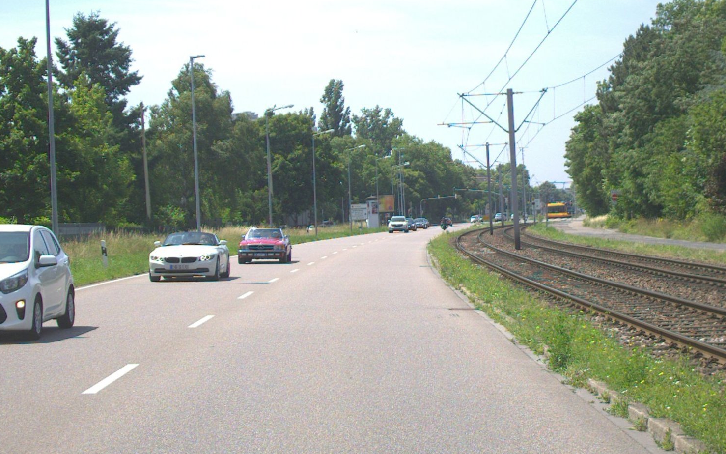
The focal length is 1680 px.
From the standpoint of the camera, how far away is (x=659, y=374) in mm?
14279

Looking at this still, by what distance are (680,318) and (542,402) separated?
10.5 meters

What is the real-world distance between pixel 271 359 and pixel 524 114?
201 feet

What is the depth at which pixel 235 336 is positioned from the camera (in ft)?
67.6

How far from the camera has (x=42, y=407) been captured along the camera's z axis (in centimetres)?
1320

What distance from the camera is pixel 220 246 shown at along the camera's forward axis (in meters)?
43.5

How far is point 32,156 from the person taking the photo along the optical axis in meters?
73.3

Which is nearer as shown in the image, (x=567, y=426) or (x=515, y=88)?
(x=567, y=426)

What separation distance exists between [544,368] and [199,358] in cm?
368

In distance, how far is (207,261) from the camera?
142 feet

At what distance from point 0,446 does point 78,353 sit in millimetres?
7533

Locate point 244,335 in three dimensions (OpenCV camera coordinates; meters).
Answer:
(-1.47, 1.33, 20.82)

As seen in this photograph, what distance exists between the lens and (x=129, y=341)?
19885mm

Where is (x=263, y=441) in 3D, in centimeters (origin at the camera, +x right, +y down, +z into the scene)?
(-66, 141, 1116)

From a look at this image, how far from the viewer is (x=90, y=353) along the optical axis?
18.5 m

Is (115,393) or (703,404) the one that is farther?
(115,393)

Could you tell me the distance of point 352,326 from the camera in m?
22.4

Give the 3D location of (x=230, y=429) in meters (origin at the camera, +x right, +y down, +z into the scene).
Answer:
(-0.93, 1.40, 11.76)

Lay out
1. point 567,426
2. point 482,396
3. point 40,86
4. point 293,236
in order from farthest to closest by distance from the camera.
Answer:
point 40,86 → point 293,236 → point 482,396 → point 567,426

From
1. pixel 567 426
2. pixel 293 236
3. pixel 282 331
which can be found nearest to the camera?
pixel 567 426

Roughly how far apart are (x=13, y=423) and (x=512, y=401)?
3.98 m

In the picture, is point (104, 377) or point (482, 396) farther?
point (104, 377)

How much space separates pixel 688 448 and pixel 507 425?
5.75 feet
